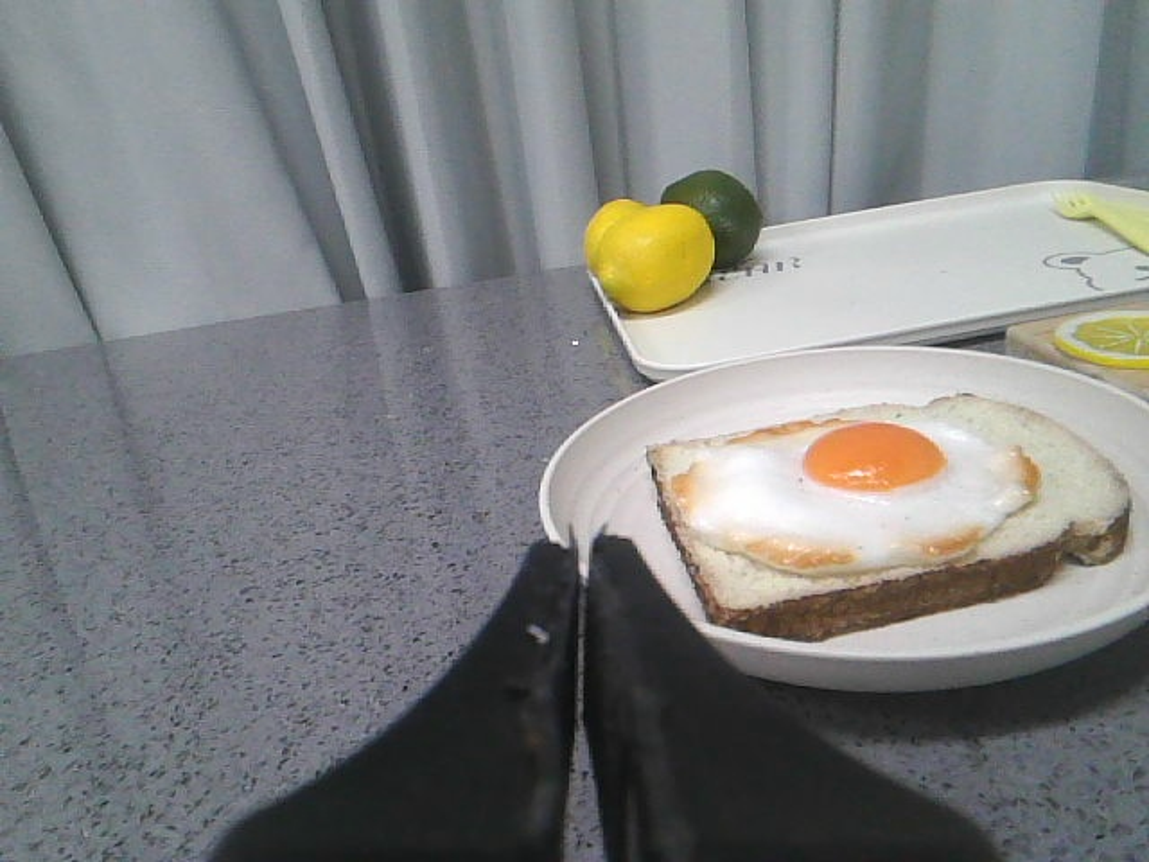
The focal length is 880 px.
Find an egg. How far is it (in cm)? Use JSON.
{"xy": [864, 491], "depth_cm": 26.5}
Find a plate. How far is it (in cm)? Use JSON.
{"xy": [593, 473], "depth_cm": 32.6}
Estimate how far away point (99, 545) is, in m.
0.372
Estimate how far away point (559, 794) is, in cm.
7.0
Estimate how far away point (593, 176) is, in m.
0.708
